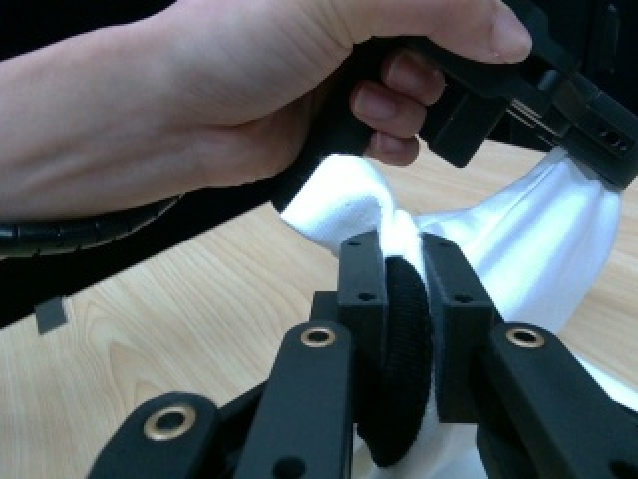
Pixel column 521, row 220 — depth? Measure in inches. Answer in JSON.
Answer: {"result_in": 6}
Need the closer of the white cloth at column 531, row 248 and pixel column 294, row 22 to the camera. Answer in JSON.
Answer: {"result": "pixel column 294, row 22"}
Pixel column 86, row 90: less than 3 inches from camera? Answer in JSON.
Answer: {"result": false}
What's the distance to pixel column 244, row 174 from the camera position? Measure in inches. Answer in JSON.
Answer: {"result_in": 6}
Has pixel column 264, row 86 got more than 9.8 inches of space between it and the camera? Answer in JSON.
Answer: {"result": false}
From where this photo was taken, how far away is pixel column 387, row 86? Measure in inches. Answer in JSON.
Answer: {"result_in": 6}
